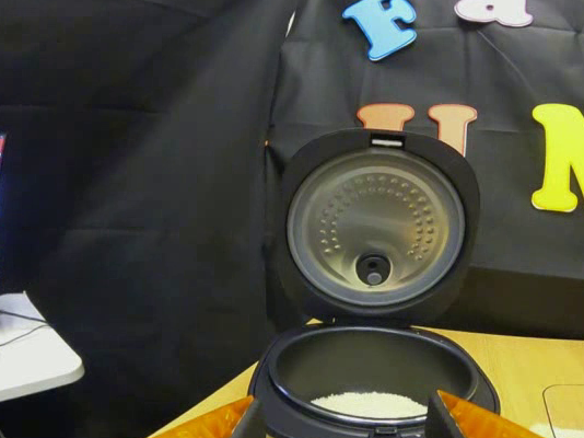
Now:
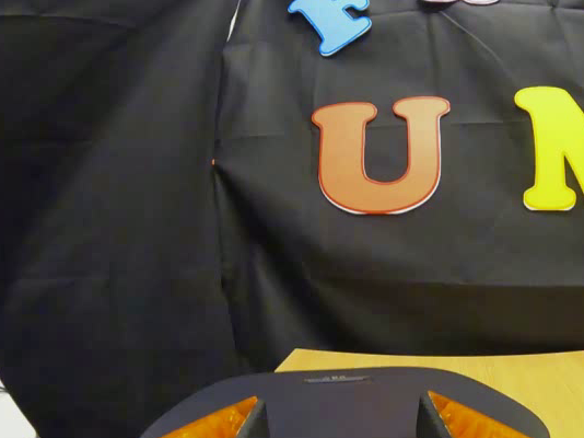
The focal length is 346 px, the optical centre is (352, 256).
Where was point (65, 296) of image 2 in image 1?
[123, 245]
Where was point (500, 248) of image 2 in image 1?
[506, 241]
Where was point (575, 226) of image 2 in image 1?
[575, 226]
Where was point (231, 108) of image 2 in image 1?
[286, 99]
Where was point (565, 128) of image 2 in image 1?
[574, 142]
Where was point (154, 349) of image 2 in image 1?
[193, 300]
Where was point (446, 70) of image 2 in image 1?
[477, 83]
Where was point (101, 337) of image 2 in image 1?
[148, 284]
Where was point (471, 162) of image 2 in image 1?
[490, 164]
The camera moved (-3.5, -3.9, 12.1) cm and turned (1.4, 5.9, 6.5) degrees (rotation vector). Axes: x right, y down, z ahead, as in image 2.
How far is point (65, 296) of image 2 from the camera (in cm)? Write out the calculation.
Same point in image 1: (123, 245)
Lens distortion: too large to triangulate
Depth by eye ≈ 52.7 cm
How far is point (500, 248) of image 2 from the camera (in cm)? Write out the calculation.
Same point in image 1: (506, 241)
Lens distortion: too large to triangulate
Depth by eye ≈ 71.1 cm
